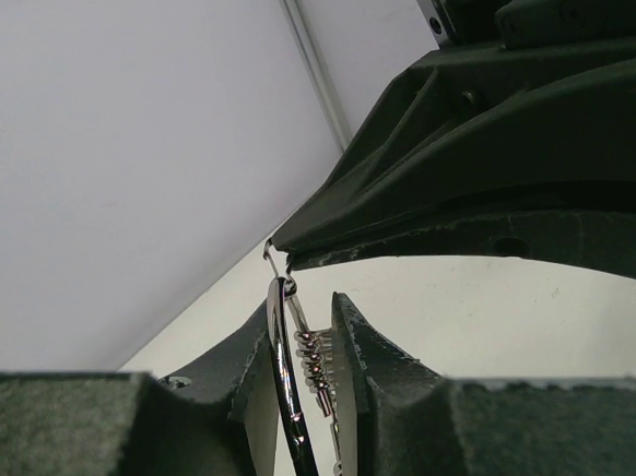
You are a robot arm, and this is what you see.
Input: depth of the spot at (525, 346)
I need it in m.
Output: 0.462 m
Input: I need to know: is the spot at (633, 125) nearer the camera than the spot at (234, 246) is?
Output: yes
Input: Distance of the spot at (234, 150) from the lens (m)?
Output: 0.817 m
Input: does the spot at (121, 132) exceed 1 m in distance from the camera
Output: no
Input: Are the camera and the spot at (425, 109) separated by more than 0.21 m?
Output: no
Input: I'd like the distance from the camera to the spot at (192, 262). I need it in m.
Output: 0.797 m
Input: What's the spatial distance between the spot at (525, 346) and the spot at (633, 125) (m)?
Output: 0.446 m
